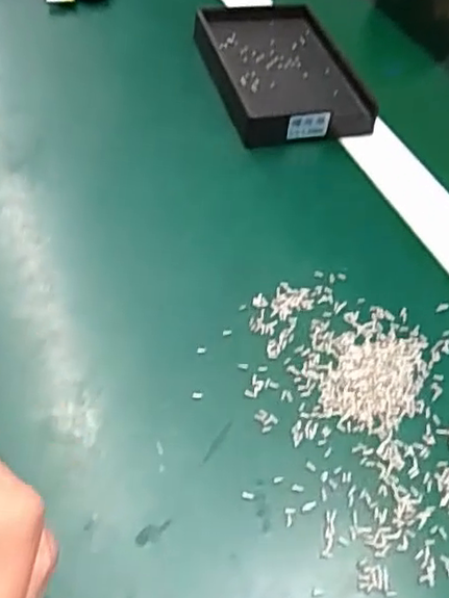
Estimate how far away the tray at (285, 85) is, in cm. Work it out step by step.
Edge pixels: (198, 10), (372, 130)
True span ~ 14.8 cm
Span in pixels = sqrt((372 - 198)**2 + (130 - 10)**2) = 211 px
Focal length ~ 680 px
Depth = focal length * true span / span in pixels = 680 * 14.8 / 211 = 47.7 cm
